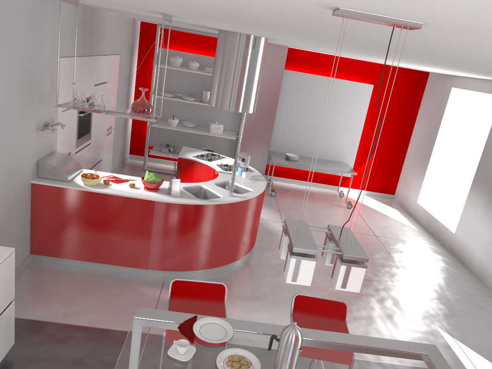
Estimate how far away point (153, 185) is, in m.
4.381
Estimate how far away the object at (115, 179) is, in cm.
454.9
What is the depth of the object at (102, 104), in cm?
415.6
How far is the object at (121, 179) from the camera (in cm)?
456.8
